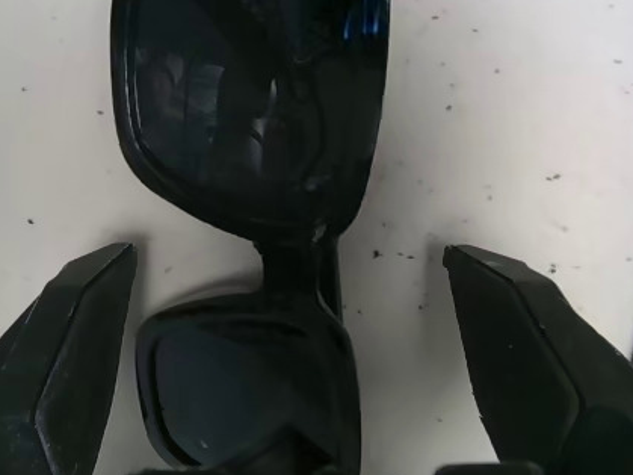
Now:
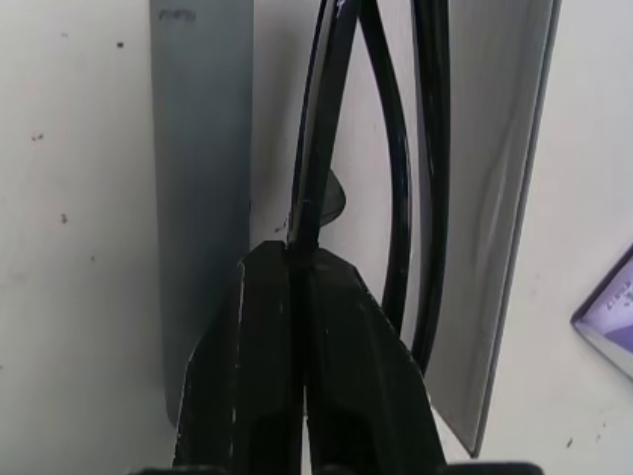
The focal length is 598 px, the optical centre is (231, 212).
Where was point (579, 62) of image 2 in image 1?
out of view
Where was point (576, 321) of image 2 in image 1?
out of view
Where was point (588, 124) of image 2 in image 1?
out of view
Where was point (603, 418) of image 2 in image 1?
out of view
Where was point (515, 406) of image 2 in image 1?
out of view
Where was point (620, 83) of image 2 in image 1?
out of view
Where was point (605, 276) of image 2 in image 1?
out of view
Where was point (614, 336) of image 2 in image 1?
out of view
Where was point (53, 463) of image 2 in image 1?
out of view
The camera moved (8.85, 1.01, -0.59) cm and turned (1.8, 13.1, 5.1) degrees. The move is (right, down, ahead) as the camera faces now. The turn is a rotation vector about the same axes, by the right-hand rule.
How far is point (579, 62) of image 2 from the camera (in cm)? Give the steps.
Same point in image 1: out of view, so can't triangulate
Estimated depth: about 19.9 cm
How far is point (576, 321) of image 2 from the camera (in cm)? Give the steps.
Same point in image 1: out of view, so can't triangulate
Estimated depth: about 23.7 cm
